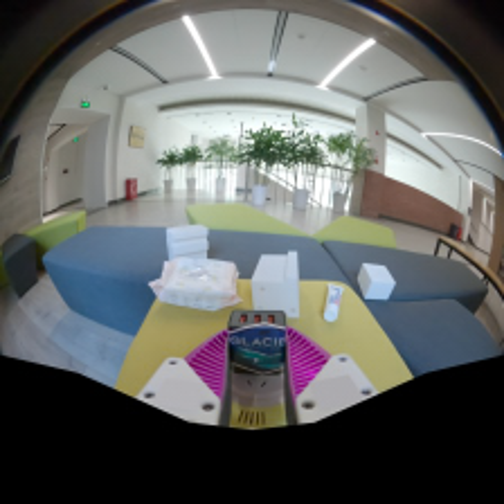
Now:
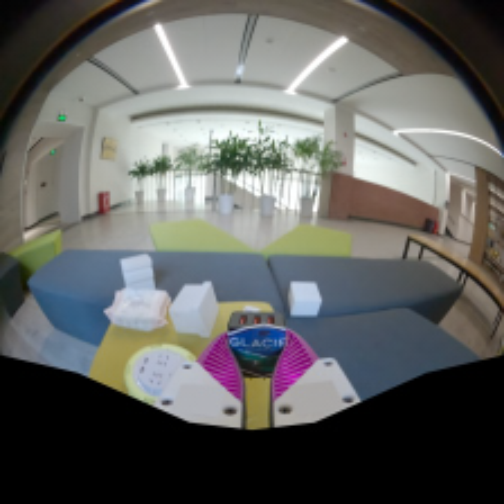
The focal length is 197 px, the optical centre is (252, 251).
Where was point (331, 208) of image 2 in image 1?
[363, 205]
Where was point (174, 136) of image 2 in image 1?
[203, 127]
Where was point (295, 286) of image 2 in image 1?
[369, 268]
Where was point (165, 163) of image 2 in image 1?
[195, 152]
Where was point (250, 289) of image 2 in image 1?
[316, 270]
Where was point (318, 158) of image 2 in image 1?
[351, 154]
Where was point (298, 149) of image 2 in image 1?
[331, 144]
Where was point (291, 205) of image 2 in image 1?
[323, 201]
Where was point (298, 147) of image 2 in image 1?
[331, 142]
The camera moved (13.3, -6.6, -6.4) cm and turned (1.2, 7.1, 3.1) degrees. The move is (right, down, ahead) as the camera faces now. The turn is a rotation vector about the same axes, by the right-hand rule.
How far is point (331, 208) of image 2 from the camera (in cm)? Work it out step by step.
Same point in image 1: (363, 205)
Lens distortion: too large to triangulate
Depth by eye ≈ 456.0 cm
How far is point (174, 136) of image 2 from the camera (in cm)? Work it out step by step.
Same point in image 1: (203, 127)
Lens distortion: too large to triangulate
Depth by eye ≈ 611.9 cm
